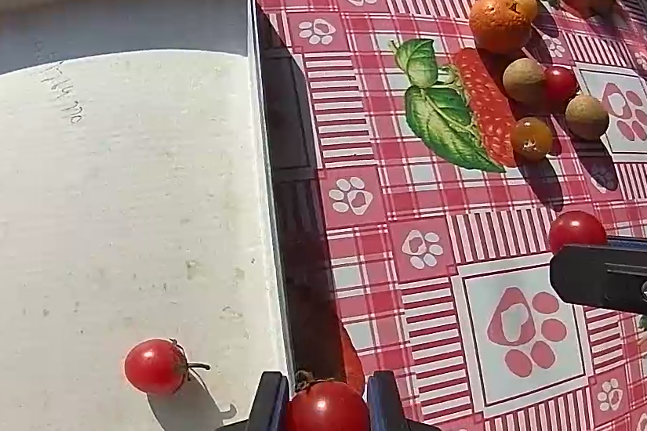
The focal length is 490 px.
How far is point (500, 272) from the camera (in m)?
0.226
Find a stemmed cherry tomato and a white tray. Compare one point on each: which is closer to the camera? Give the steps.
Stemmed cherry tomato: pixel (156, 367), depth ≈ 16.5 cm
White tray: pixel (56, 194), depth ≈ 18.6 cm
Compare the depths: 16.5 < 18.6
Closer: stemmed cherry tomato
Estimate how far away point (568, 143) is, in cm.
25.2
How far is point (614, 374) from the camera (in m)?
0.229
